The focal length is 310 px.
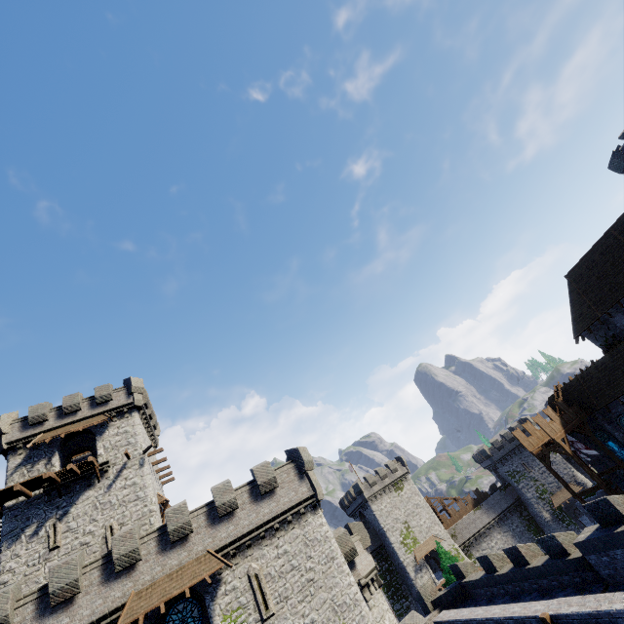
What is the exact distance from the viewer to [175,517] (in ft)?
65.8

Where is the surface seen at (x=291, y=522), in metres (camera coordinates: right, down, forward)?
(-1.45, 14.55, 21.61)

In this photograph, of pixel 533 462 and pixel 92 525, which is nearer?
pixel 92 525

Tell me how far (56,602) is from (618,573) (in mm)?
27083

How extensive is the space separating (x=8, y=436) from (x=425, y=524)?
5735 cm

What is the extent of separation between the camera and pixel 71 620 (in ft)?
54.4

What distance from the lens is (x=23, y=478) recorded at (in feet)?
83.2

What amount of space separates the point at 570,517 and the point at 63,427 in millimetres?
73806

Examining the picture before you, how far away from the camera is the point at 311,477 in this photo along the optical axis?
2353 cm

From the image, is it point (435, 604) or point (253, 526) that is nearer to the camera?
point (253, 526)

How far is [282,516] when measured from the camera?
2164 centimetres

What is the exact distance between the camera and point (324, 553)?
20.8 metres

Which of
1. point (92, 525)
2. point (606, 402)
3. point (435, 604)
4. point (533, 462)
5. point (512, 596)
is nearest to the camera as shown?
point (512, 596)

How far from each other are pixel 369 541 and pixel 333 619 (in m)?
9.06

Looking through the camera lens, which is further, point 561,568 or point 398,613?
point 398,613

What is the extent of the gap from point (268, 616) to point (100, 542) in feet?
46.9

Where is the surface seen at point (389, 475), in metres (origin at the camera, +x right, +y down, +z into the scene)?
(13.99, 29.48, 56.31)

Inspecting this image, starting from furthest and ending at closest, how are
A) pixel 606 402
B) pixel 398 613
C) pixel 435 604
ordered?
1. pixel 398 613
2. pixel 606 402
3. pixel 435 604

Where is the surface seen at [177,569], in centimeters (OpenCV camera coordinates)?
(-801, 1541, 1864)

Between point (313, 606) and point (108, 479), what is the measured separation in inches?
753

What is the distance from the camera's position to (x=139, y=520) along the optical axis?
81.1ft

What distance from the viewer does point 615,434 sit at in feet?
97.0

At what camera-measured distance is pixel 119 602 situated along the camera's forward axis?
56.9 ft
